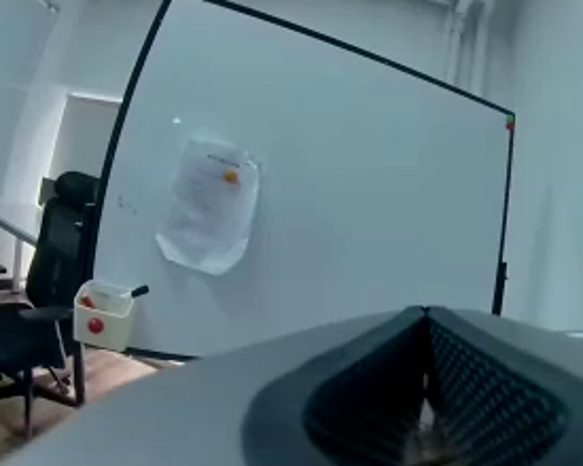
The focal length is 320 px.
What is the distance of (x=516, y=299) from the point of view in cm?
133.1

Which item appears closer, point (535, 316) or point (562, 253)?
point (562, 253)

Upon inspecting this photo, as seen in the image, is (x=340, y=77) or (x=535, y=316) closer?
(x=340, y=77)

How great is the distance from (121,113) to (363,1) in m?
1.86

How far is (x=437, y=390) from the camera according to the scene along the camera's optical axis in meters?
0.10

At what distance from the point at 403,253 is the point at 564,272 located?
2.375ft

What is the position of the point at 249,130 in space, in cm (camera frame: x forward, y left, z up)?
(78.4, 11.1, 24.3)

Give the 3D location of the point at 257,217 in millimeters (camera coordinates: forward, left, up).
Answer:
(810, 81, 37)

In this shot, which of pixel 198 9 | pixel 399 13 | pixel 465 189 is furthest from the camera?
pixel 399 13

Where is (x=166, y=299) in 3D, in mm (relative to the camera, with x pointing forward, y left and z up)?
(799, 291, -158)

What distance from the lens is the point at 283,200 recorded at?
0.81 metres

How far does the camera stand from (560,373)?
5.7 centimetres

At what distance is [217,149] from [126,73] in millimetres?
2276

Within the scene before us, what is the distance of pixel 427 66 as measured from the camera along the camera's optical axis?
1.72m

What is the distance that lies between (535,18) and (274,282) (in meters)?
1.94

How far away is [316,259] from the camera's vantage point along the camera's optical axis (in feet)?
2.76

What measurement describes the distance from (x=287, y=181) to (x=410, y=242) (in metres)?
0.39

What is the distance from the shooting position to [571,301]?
35.78 inches

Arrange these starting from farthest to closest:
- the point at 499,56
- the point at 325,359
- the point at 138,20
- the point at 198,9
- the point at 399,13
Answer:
the point at 138,20, the point at 399,13, the point at 499,56, the point at 198,9, the point at 325,359

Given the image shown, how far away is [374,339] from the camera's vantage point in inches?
3.73

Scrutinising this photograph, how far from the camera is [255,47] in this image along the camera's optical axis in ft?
2.49

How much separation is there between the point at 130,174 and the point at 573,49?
5.566 ft

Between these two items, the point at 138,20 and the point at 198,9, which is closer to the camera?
the point at 198,9
